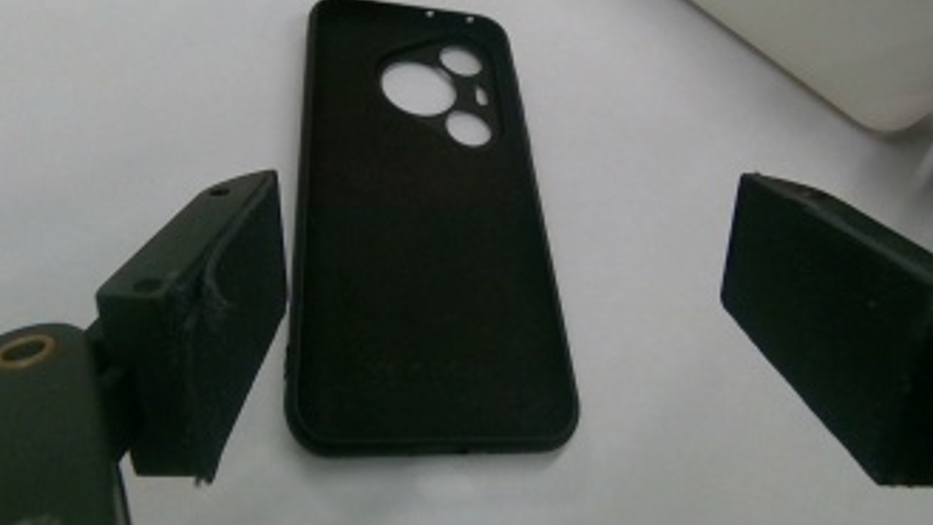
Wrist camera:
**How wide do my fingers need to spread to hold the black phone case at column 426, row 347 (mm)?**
~80 millimetres.

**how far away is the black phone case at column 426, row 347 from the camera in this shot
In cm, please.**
~17.3 centimetres.

